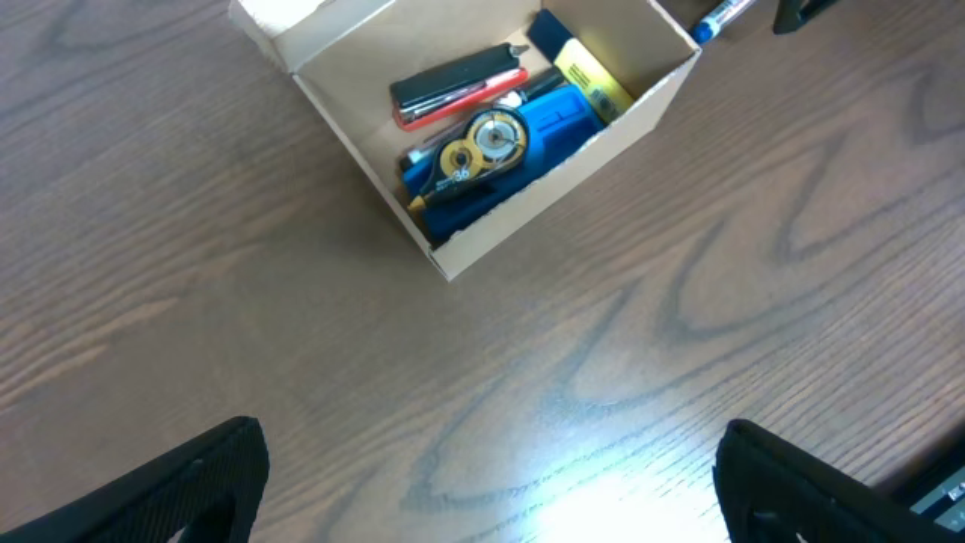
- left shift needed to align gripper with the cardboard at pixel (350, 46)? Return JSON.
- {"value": true}
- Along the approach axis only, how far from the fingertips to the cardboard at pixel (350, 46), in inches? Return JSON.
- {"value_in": 10.0}
